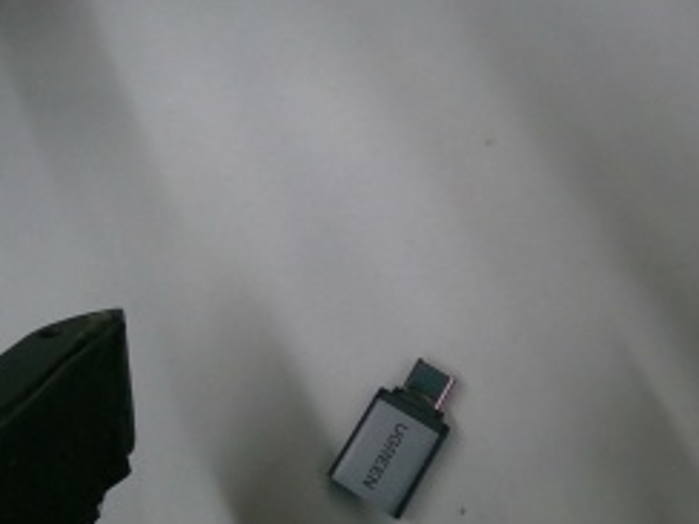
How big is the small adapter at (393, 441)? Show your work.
Real size ≈ 2.6 cm
Edge pixels: (363, 496), (435, 369)
Apparent size = √((435 - 363)² + (496 - 369)²) = 146 px
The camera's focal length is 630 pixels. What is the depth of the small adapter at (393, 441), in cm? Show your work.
Depth = focal length · real size / apparent size = 630 · 2.6 / 146 = 11.2 cm
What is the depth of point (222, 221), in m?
0.13
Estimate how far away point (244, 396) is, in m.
0.12
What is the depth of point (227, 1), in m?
0.15
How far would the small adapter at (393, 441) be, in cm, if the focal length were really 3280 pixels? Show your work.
Depth = focal length · real size / apparent size = 3280 · 2.6 / 146 = 58.4 cm
